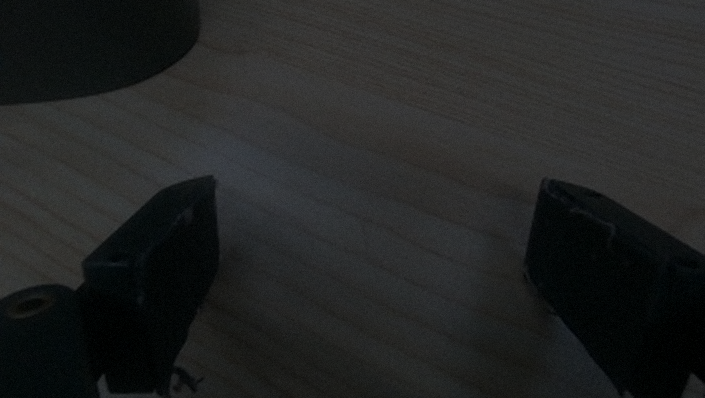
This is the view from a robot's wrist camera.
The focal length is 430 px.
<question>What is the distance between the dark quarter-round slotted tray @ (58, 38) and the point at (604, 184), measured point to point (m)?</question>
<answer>0.177 meters</answer>
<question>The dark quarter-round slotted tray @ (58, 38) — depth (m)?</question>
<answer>0.127 meters</answer>
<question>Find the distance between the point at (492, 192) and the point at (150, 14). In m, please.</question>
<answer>0.125 meters</answer>
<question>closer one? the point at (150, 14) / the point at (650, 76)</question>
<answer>the point at (150, 14)</answer>
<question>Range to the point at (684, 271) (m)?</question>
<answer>0.063 meters</answer>
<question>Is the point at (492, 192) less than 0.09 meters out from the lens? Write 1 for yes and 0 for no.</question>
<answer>0</answer>
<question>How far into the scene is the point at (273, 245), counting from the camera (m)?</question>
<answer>0.128 meters</answer>
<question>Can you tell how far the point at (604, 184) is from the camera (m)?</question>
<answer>0.141 meters</answer>
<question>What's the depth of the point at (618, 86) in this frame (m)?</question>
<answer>0.158 meters</answer>
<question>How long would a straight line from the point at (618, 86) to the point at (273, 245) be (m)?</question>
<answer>0.134 meters</answer>
